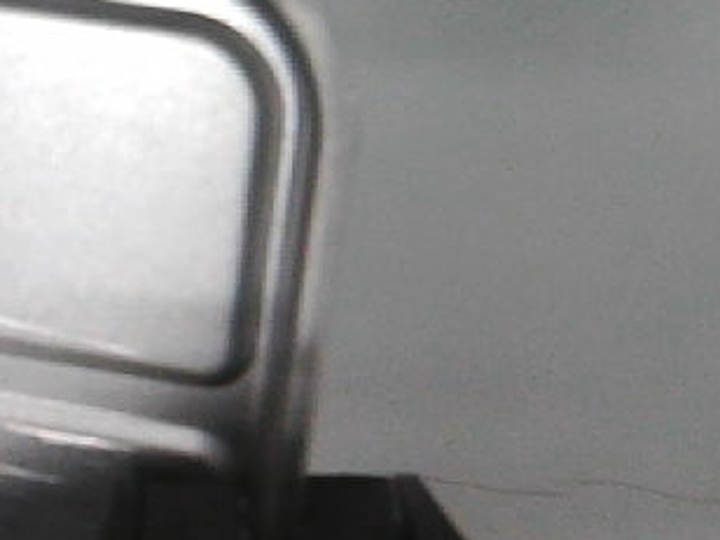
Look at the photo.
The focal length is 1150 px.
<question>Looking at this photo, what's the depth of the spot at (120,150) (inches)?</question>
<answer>4.6 in.</answer>
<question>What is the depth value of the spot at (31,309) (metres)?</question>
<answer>0.123 m.</answer>
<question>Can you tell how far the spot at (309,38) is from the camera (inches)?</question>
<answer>4.5 in.</answer>
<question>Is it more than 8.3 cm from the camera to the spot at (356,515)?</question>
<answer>Yes.</answer>
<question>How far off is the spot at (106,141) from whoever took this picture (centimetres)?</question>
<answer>11.8 cm.</answer>
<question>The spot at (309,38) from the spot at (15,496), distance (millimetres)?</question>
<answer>59 mm.</answer>
